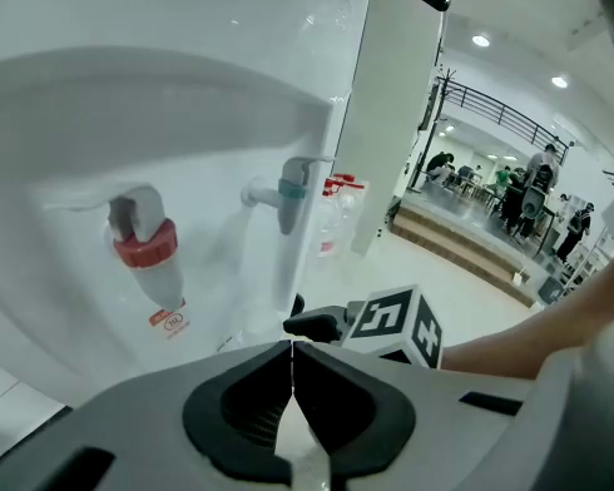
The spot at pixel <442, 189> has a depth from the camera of 3.65 meters.
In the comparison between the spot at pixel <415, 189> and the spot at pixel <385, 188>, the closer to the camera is the spot at pixel <385, 188>.
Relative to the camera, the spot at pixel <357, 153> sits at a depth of 1.09 meters.
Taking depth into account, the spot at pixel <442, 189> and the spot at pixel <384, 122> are 3.75 meters apart.
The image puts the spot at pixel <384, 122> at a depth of 0.94 meters.
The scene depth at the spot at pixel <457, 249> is 1.62 meters.
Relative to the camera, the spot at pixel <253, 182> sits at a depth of 0.16 meters.
